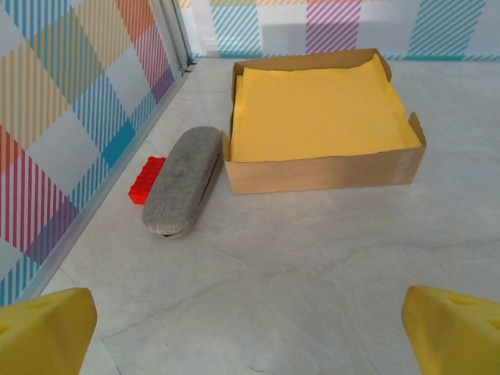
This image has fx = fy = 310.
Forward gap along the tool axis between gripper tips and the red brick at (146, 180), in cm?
Approx. 27.2 centimetres.
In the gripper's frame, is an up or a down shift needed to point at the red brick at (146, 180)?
Go down.
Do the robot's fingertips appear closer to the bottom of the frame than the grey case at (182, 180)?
Yes.
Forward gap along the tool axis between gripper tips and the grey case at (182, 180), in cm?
Approx. 24.5 centimetres.
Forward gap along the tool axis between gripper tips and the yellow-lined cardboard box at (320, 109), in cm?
Approx. 33.6 centimetres.
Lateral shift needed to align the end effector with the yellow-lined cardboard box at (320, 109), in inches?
3.9 inches to the right, roughly.
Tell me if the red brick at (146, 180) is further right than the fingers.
No
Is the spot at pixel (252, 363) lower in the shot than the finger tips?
Yes.
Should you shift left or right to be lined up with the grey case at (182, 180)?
Left, judging by the image.
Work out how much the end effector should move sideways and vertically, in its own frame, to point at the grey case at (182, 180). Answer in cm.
The gripper should go 7.1 centimetres to the left and 7.0 centimetres down.
